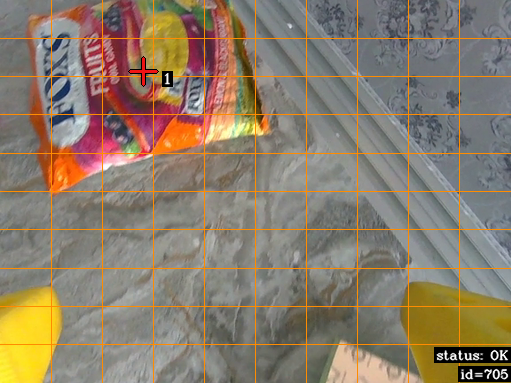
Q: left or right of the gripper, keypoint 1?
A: left
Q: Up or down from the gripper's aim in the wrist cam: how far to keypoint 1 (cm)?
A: up by 3.5 cm
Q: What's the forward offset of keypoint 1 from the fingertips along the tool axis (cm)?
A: around 15.3 cm
